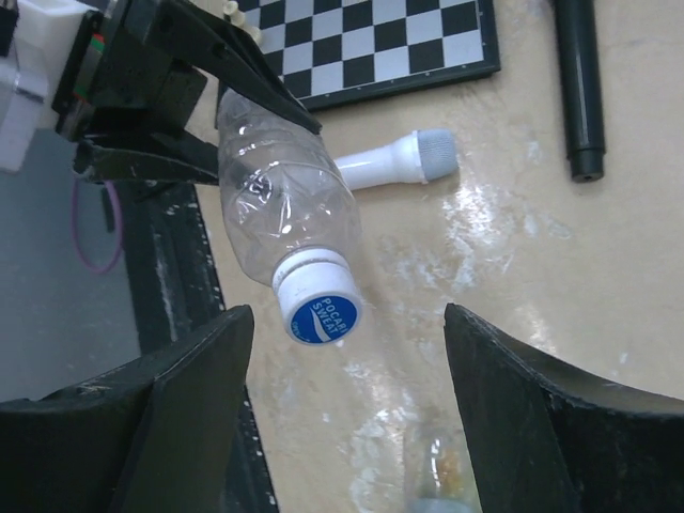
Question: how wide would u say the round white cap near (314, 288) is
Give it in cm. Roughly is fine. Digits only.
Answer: 3

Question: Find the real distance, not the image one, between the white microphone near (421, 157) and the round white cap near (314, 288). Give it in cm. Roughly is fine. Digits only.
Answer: 26

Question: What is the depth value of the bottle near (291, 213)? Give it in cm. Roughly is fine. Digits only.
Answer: 17

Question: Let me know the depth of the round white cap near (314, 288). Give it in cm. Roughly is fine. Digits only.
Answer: 14

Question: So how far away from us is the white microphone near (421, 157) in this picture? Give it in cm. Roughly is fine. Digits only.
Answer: 37

